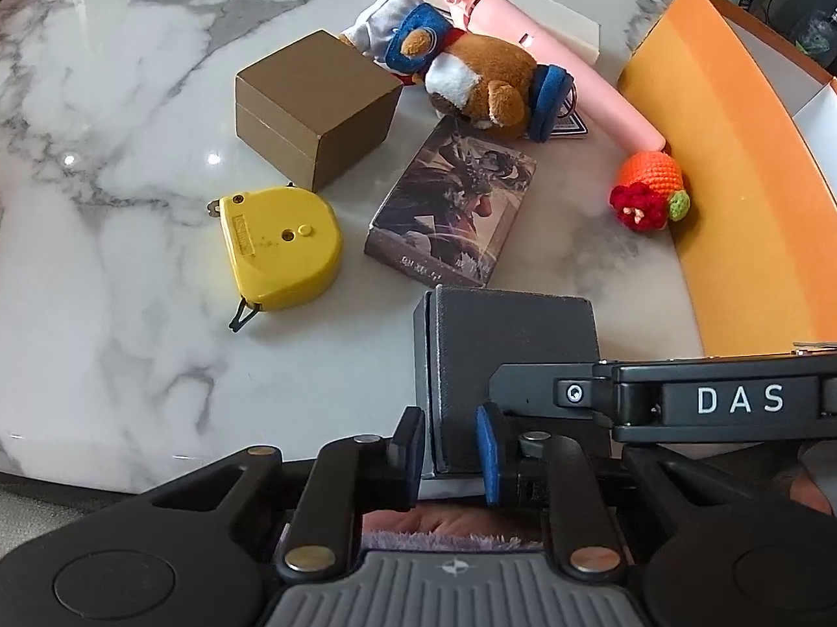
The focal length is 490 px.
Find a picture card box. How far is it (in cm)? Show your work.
Position in the image: (453, 210)
Opposite edges: (396, 182), (508, 234)
Apparent size = √((508 - 396)² + (234 - 182)²) = 123 px
Real size ≈ 5.5 cm
Distance from the camera = focal length × real size / apparent size = 490 × 5.5 / 123 = 21.9 cm
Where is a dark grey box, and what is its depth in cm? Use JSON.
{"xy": [512, 326], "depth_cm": 18.1}
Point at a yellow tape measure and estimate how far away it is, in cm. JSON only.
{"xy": [281, 249], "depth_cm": 18.6}
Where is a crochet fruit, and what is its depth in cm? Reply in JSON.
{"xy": [651, 190], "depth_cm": 25.6}
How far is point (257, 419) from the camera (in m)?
0.175
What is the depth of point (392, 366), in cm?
20.0
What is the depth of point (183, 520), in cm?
6.3
